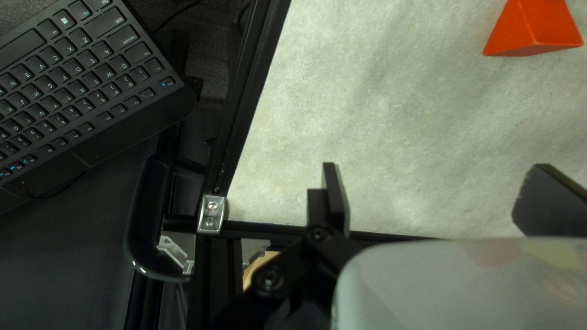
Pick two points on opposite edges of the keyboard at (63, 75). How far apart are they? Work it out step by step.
Actual span ≈ 17.9 cm
Edge pixels: (33, 17), (105, 157)
Span in pixels = √((105 − 33)² + (157 − 17)²) = 157 px
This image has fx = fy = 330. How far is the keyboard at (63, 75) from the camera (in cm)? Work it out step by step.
Depth = focal length × actual span / span in pixels = 330 × 17.9 / 157 = 37.6 cm
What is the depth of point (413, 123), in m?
0.272
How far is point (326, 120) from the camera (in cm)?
25.3
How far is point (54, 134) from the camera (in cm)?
38.8
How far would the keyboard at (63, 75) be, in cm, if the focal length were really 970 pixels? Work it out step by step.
Depth = focal length × actual span / span in pixels = 970 × 17.9 / 157 = 110.6 cm
